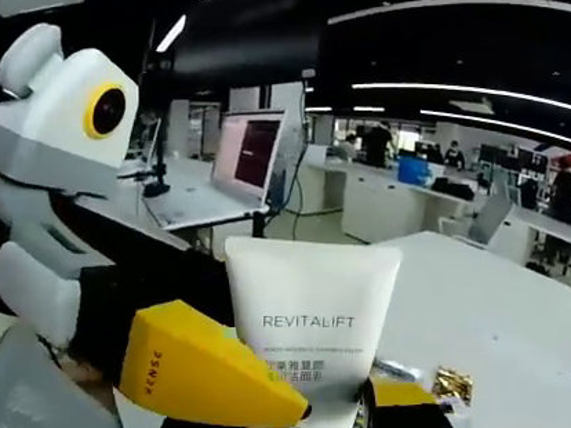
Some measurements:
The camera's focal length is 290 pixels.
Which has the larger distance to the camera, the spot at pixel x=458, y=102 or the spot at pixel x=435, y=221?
The spot at pixel x=458, y=102
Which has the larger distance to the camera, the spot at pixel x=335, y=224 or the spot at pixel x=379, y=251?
The spot at pixel x=335, y=224
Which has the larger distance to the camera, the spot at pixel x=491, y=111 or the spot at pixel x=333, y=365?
The spot at pixel x=491, y=111
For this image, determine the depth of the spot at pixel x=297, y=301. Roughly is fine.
0.1m
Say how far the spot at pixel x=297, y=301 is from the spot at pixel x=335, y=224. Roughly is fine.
3.7m
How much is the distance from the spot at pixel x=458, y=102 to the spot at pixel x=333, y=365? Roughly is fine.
6.5m
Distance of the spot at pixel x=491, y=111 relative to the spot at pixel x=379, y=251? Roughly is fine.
6.7m
